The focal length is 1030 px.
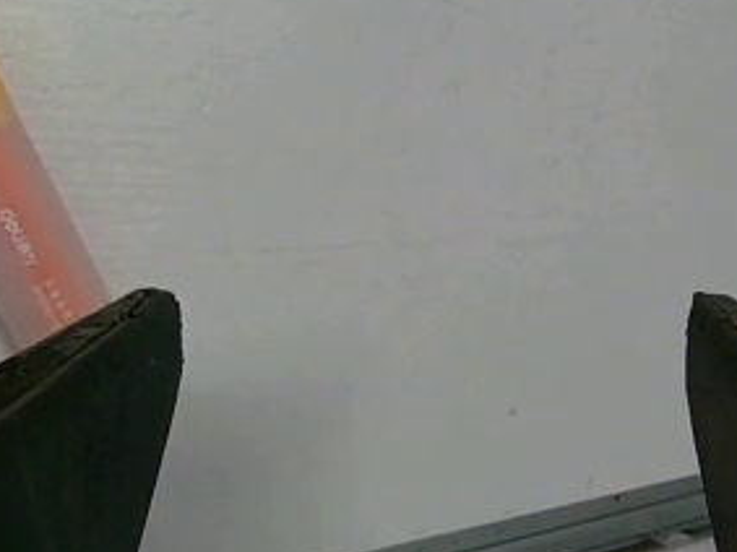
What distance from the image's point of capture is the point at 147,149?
10.39 inches

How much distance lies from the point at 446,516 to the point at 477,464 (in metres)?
0.019

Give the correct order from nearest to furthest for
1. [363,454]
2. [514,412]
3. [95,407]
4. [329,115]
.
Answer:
[95,407] → [329,115] → [363,454] → [514,412]

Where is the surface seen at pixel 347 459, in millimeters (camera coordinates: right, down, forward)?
(-5, 54, 309)

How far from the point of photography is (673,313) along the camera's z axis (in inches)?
14.51

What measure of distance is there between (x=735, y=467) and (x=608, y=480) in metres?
0.256

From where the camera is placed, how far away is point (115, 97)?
258mm

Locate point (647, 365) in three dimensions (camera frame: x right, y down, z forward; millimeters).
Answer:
(101, 32, 366)

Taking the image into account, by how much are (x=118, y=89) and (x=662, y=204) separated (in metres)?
0.196

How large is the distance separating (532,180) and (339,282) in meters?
0.075

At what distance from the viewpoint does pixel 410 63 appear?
0.977 feet

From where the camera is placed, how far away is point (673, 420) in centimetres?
37.7

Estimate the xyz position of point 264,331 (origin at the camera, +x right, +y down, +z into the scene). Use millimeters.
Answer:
(-28, 15, 288)

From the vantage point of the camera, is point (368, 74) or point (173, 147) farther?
point (368, 74)

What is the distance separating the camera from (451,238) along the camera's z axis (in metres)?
0.315

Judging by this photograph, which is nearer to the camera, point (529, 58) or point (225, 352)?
point (225, 352)

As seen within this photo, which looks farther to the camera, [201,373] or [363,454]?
[363,454]

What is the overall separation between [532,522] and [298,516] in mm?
90

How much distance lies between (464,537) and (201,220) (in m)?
0.139

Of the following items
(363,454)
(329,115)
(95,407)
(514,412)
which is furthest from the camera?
(514,412)

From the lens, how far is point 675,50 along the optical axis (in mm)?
350

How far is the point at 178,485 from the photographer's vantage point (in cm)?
28.4

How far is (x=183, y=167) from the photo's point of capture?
0.884ft
